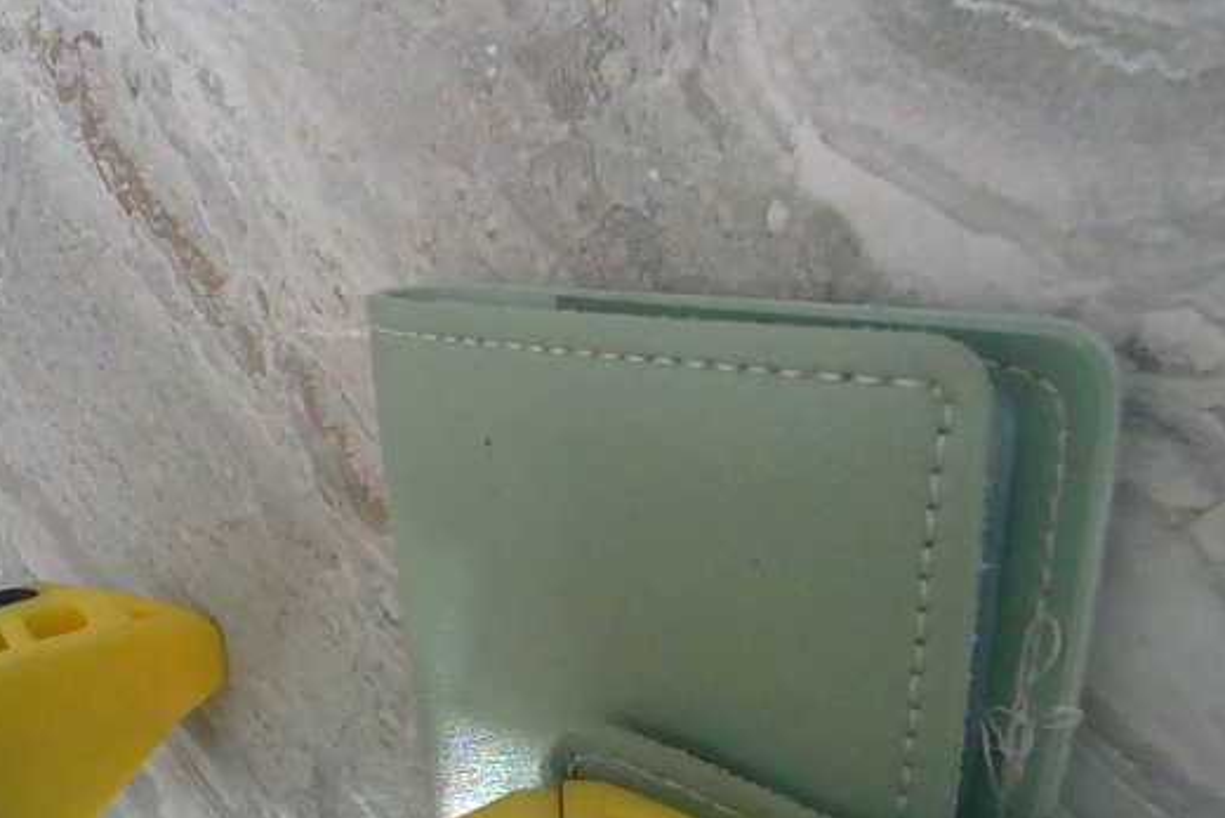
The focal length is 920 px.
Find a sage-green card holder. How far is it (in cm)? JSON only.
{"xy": [686, 519], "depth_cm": 8.2}
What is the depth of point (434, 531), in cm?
10.7
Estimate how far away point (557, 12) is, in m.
0.099
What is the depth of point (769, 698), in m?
0.081
